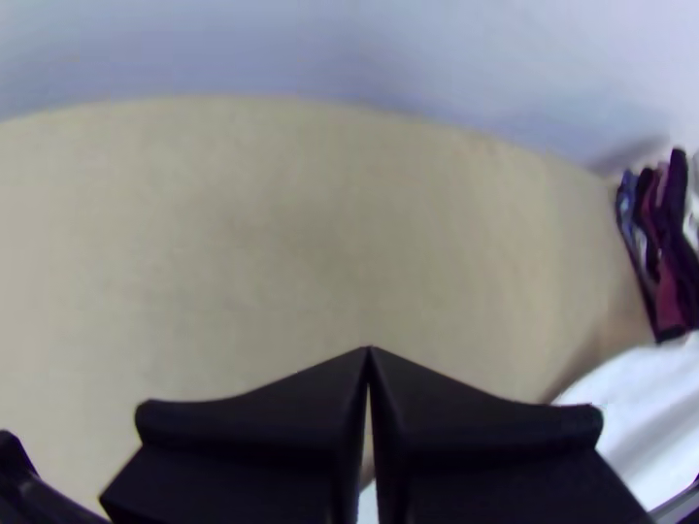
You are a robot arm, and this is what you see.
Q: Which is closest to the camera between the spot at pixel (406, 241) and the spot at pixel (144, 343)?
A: The spot at pixel (144, 343).
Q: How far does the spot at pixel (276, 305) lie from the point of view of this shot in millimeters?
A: Around 194 millimetres.
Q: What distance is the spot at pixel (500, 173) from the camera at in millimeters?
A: Around 305 millimetres.
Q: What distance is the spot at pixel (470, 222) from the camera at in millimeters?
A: Around 270 millimetres.
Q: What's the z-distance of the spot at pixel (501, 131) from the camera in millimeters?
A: Around 391 millimetres.
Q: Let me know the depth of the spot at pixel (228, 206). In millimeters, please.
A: Around 199 millimetres.
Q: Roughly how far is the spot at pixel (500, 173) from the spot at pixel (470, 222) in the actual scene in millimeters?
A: Around 83 millimetres.
